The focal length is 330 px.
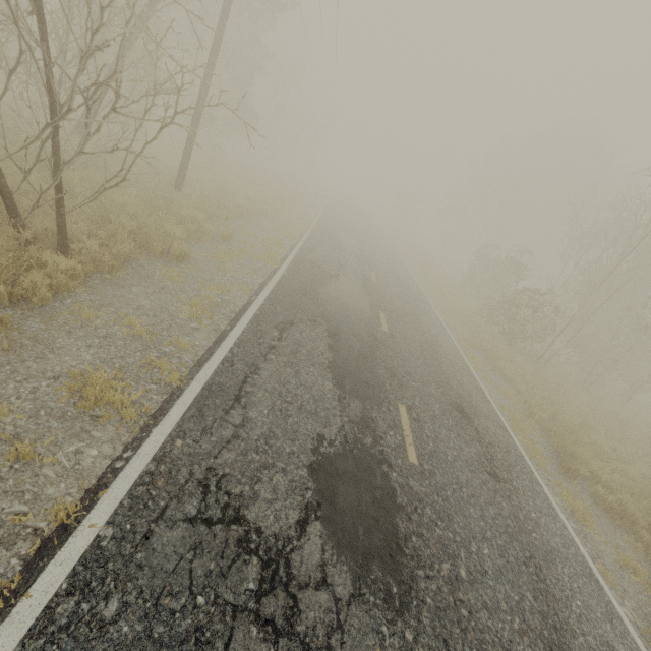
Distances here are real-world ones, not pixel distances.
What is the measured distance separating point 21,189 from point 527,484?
11.7 metres

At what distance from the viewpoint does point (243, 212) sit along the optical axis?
13656 mm

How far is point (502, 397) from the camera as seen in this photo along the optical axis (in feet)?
35.6

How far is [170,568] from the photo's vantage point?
279 centimetres

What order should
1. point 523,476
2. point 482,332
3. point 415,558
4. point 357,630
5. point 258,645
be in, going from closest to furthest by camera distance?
point 258,645
point 357,630
point 415,558
point 523,476
point 482,332

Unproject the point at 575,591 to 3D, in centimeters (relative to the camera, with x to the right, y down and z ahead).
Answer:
(368, 392, 480)

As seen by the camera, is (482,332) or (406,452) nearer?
(406,452)

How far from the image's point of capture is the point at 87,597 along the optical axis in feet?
7.99

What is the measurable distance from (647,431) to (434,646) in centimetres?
1872

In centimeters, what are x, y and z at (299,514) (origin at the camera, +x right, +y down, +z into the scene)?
(-29, 214, 370)

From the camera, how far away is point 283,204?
65.4 feet

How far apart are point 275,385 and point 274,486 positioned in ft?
6.02

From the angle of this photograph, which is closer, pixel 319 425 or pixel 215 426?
pixel 215 426

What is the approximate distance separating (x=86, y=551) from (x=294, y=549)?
1829 mm

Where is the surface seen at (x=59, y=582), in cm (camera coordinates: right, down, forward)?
(-200, 193, 244)

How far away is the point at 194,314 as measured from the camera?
624cm

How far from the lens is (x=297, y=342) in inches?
272

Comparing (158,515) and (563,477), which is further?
(563,477)

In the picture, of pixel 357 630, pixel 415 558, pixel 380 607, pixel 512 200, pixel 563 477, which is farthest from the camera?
pixel 512 200

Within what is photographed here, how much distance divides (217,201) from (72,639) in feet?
44.3

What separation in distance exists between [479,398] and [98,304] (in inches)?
367

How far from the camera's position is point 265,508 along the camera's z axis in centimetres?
359

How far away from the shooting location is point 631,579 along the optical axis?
605 cm
